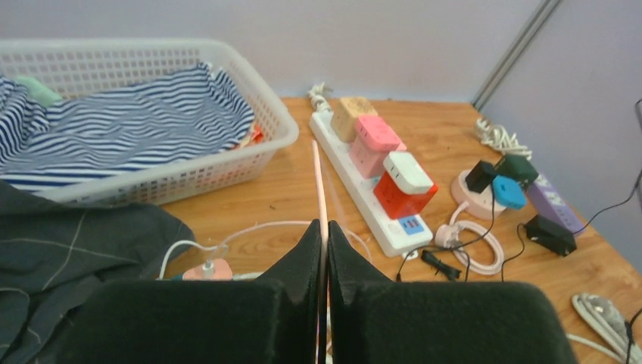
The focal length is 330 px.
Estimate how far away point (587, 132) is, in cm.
72.5
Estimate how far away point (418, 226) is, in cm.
48.8
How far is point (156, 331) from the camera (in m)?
0.031
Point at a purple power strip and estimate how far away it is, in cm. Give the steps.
Location: (551, 208)
Edge pixels: (533, 183), (571, 231)
Span in the image = sqrt((571 - 533)^2 + (231 - 183)^2) = 61 px
True span ≈ 11.6 cm
Depth = focal length * true span / span in the image = 330 * 11.6 / 61 = 62.8 cm
